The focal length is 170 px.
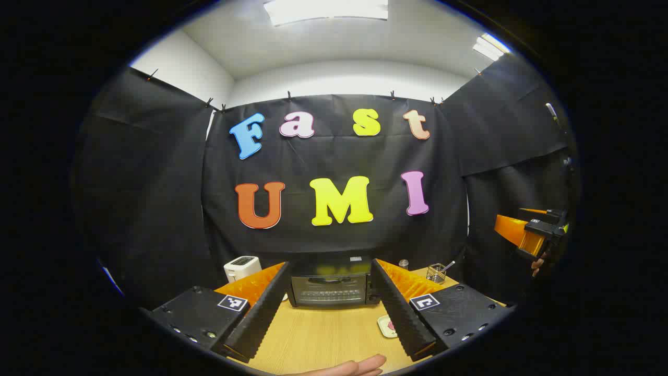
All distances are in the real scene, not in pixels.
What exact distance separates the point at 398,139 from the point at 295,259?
1011mm

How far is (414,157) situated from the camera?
943 millimetres

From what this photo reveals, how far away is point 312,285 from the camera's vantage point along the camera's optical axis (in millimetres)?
481

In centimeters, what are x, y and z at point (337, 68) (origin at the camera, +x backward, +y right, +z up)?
(-139.4, 6.5, 157.9)

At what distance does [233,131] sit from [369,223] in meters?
1.087

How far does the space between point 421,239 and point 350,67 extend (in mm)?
2045

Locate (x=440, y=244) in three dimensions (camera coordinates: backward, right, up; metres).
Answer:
(-0.834, 0.678, -0.371)

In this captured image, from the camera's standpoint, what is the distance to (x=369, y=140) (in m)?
0.960

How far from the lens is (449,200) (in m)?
0.853

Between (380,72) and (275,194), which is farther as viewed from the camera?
(380,72)

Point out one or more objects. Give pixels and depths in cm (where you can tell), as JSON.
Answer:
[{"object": "white toaster", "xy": [241, 268], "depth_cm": 57.5}, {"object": "black electric oven", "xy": [332, 284], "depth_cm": 48.1}, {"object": "plate", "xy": [385, 328]}, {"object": "wire basket", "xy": [437, 272]}, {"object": "wooden table", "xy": [323, 339]}]

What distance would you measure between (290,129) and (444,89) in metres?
1.546

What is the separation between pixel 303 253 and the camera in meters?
0.823

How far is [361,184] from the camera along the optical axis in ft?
3.008

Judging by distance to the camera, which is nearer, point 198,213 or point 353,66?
point 198,213

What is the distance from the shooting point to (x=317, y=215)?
88.0 centimetres

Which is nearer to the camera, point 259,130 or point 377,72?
point 259,130

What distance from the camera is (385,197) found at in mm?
907
